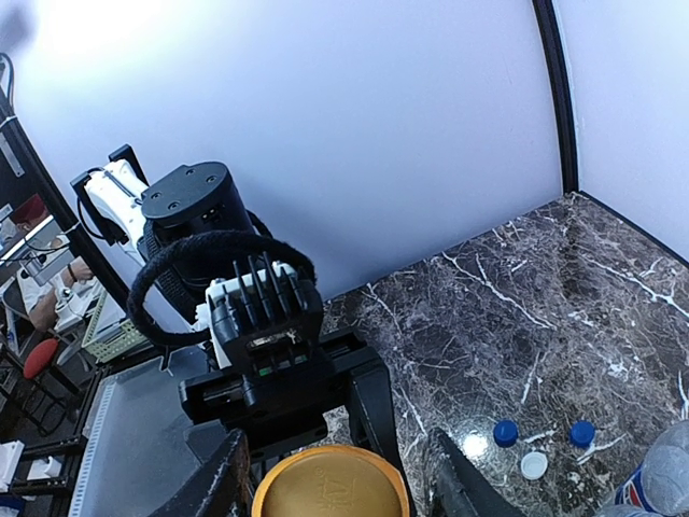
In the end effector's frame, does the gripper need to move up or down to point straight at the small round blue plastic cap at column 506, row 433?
Down.

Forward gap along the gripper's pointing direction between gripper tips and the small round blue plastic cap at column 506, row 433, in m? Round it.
About 0.19 m.

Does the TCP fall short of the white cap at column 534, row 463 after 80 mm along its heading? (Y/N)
Y.

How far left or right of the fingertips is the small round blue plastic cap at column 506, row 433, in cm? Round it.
Right 20 cm.

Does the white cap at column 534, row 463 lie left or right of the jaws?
Right.

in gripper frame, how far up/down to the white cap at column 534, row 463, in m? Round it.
Down 0.26 m.

